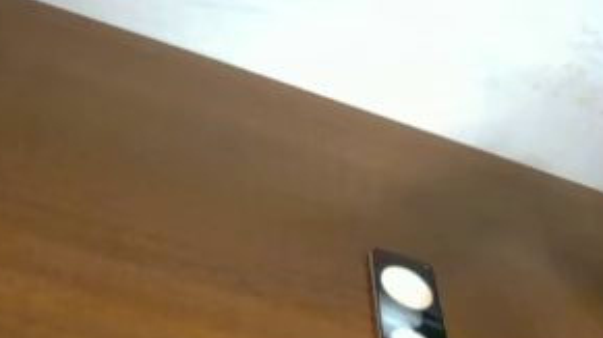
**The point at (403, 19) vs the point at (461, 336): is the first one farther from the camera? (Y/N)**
Y

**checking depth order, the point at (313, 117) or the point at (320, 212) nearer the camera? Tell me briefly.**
That's the point at (320, 212).

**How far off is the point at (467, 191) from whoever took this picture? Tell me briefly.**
That's 89.3 centimetres.

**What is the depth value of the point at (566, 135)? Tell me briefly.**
Close to 100.6 centimetres.

